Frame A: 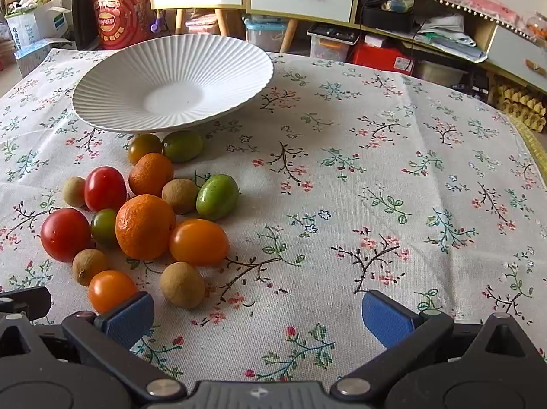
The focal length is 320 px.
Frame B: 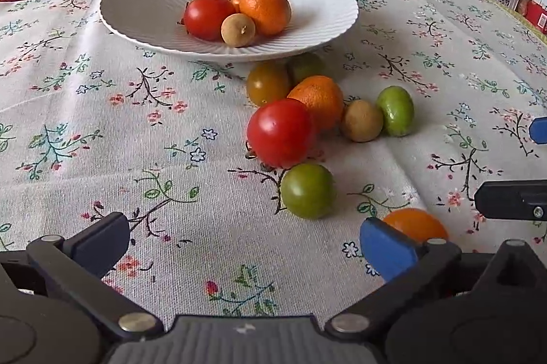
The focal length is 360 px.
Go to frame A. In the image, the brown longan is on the left.
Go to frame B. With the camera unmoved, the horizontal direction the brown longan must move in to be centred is left.
